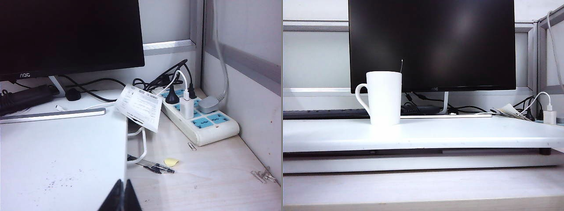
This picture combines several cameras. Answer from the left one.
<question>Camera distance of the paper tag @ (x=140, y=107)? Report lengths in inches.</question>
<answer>I'd estimate 17.9 inches.</answer>
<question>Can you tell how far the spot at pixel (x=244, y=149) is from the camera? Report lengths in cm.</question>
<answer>Estimated at 38.3 centimetres.</answer>
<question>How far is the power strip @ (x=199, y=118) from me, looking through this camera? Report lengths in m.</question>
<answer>Somewhere near 0.429 metres.</answer>
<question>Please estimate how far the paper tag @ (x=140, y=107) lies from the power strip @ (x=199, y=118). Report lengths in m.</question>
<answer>Roughly 0.132 metres in a straight line.</answer>
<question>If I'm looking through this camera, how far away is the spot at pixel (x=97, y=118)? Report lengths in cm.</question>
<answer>I'd say 42.8 centimetres.</answer>
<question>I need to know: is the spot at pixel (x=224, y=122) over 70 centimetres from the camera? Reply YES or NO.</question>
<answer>NO.</answer>
